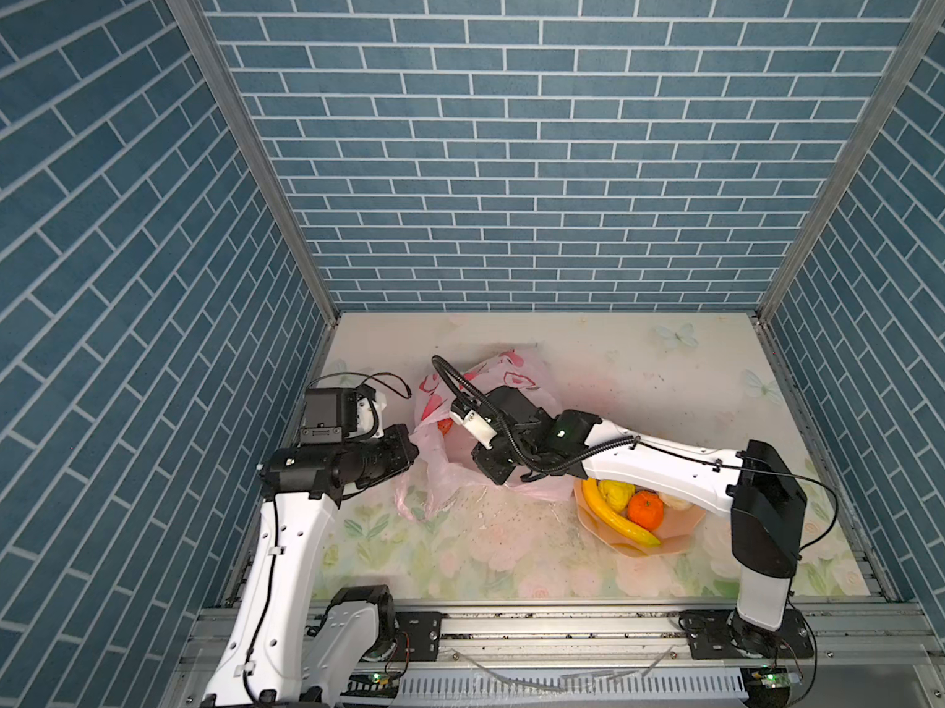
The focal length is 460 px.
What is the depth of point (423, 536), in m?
0.86
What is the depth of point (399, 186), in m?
0.98
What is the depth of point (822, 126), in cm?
89.3
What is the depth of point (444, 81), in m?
0.82
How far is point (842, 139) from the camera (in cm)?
91.4
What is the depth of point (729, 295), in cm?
123.4
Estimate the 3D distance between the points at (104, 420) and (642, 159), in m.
0.99
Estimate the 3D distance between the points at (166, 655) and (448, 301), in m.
0.89
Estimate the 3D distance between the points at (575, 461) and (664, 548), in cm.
37.3
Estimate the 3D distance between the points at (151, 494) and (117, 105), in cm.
55.0
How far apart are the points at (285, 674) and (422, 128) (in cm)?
87.5
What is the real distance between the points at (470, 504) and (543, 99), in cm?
78.9
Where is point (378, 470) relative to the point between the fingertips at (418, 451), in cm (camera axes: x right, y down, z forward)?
-2.5, 0.1, -12.1
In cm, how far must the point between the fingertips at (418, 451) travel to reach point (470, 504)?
20.5
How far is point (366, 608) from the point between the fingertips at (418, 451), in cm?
23.5
